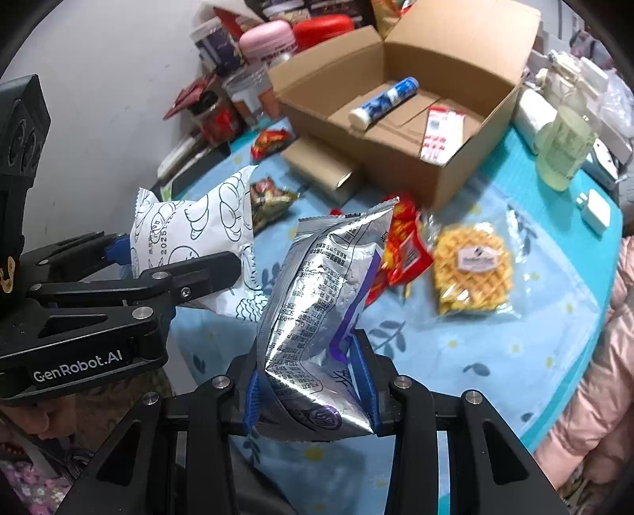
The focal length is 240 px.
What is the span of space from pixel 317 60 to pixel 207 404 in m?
0.387

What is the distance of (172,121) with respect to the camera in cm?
39.9

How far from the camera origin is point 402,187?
218 millimetres

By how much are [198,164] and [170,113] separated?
133 millimetres

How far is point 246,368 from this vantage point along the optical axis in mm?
84

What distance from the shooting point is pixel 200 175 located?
0.378 metres

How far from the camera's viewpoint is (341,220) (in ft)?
0.341

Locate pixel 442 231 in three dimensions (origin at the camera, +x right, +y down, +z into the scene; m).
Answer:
(0.120, -0.035, 0.201)

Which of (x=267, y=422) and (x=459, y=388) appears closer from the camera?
(x=267, y=422)

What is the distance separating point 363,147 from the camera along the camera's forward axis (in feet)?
0.679

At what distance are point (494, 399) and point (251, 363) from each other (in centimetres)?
21.2

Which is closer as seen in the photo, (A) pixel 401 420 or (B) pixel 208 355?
(A) pixel 401 420

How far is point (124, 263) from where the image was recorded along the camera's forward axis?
0.122m

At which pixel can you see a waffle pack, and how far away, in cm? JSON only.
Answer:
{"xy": [472, 269], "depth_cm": 17.6}

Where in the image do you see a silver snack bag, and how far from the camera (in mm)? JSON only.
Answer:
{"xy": [321, 309], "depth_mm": 90}

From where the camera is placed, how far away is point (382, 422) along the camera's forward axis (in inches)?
2.42

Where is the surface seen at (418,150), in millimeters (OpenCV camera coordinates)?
(135, -152, 262)

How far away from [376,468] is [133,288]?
0.230 m

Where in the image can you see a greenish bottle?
[565,147]

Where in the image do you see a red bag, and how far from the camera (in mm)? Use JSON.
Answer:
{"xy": [404, 246], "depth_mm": 198}

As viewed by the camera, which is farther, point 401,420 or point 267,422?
point 267,422
